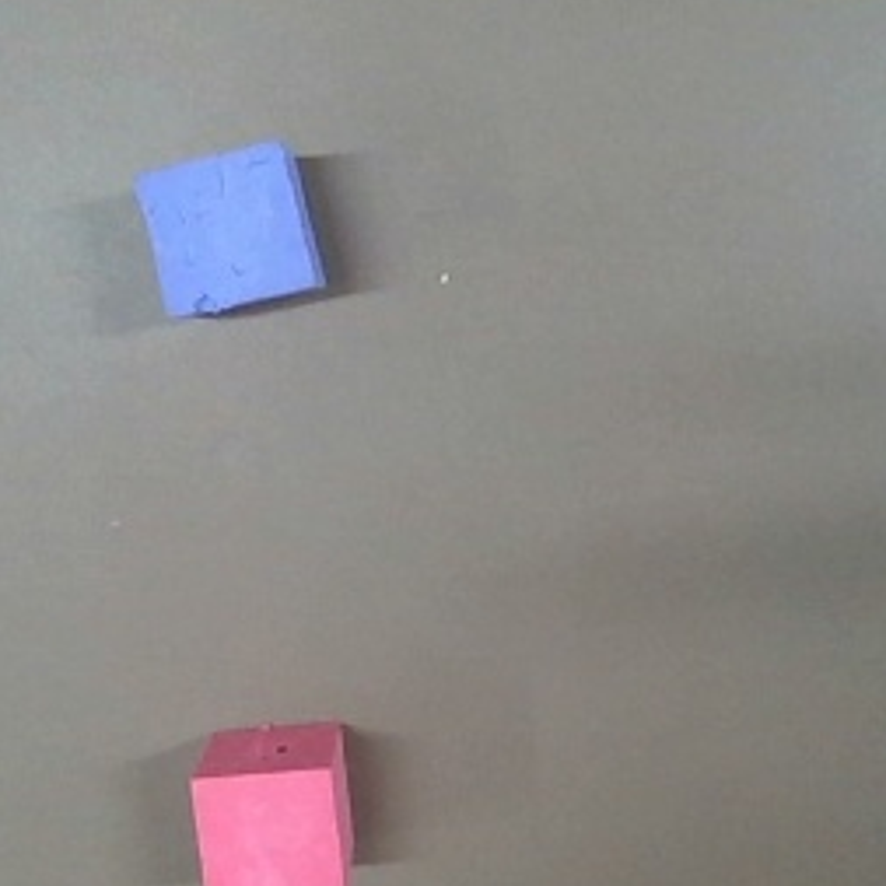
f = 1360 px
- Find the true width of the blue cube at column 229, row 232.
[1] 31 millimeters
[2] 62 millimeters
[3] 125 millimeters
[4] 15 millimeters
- [2] 62 millimeters
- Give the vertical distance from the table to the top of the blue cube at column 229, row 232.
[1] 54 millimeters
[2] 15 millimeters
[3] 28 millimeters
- [1] 54 millimeters
